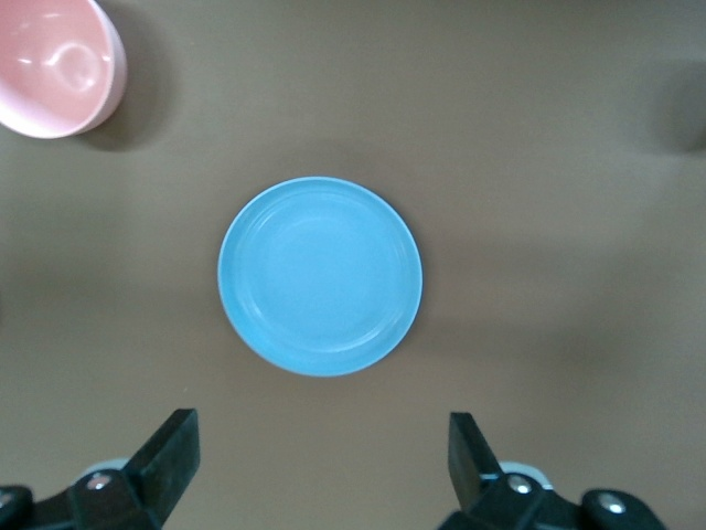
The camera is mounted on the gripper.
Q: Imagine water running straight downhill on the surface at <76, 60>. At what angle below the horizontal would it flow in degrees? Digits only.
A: 6
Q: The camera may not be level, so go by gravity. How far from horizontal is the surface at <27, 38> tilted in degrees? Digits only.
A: 28
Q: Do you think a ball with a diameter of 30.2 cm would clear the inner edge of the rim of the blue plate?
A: Nope.
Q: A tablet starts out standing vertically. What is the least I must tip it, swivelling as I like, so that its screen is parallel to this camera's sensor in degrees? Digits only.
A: 77
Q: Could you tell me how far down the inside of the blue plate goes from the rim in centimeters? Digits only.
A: 1.3
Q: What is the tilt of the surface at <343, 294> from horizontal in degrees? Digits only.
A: 1
